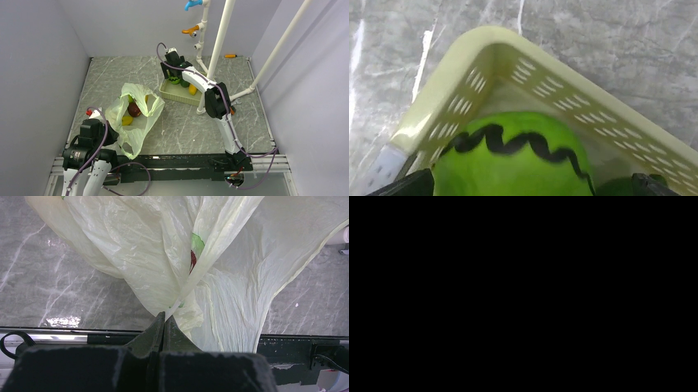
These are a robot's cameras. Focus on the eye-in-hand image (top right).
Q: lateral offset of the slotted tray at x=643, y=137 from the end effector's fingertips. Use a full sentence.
Seen from the wrist camera, the slotted tray at x=643, y=137 is offset from the fingertips by 5.4 centimetres right.
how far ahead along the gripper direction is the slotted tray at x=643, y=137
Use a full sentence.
The remaining forward travel before the fingers are even with the slotted tray at x=643, y=137 is 2.2 centimetres.
